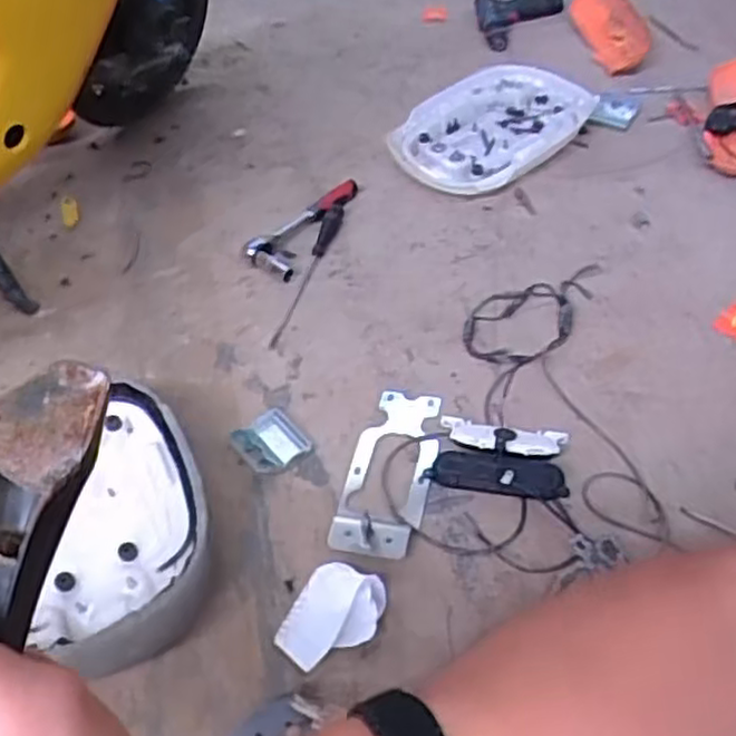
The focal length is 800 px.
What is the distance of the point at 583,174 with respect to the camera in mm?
1442

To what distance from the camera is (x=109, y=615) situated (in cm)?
80.7

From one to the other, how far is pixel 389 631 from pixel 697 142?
1.072 meters

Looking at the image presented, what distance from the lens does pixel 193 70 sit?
1692 millimetres

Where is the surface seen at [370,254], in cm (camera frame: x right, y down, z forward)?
(0.5, -18.4, 130.1)

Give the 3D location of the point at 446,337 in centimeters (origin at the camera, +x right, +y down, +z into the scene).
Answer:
(11.3, -4.4, 114.6)

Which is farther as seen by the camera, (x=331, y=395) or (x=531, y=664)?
(x=331, y=395)

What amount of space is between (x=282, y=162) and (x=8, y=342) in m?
0.623

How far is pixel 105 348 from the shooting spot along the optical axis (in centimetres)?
118.7

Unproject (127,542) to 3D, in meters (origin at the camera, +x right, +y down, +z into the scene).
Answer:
(-0.257, 0.186, 0.856)

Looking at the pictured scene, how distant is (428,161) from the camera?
147.3 cm

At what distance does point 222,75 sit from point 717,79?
3.412 feet

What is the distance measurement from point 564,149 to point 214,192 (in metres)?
0.649

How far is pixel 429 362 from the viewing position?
43.79 inches

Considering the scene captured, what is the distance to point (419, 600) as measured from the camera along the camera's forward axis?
855 millimetres

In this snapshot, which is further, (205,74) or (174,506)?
(205,74)

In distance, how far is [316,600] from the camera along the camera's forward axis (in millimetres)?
861

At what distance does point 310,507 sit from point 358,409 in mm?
161

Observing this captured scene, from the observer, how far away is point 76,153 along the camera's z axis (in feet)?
5.088

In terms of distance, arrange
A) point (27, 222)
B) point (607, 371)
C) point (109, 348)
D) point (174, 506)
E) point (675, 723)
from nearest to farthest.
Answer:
point (675, 723) < point (174, 506) < point (607, 371) < point (109, 348) < point (27, 222)

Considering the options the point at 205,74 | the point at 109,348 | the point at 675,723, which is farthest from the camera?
the point at 205,74

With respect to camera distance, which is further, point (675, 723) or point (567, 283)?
point (567, 283)

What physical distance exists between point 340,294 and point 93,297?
402 mm
